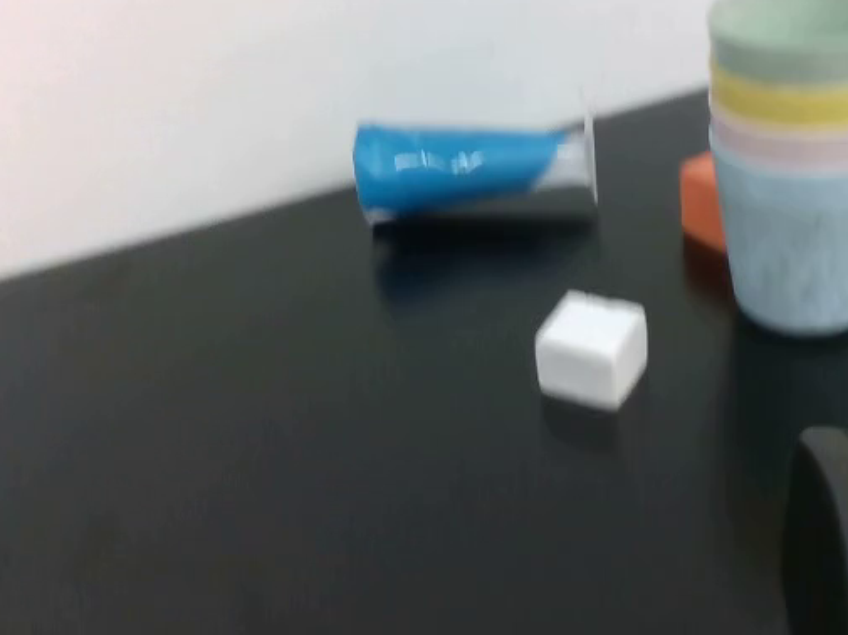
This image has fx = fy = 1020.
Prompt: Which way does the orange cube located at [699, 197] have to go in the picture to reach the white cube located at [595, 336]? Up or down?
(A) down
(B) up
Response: (A)

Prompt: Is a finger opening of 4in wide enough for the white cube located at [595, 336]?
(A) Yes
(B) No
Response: (A)

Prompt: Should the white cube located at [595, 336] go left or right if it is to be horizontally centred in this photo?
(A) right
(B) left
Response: (B)

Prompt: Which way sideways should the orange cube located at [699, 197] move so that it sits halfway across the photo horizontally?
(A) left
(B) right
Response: (A)

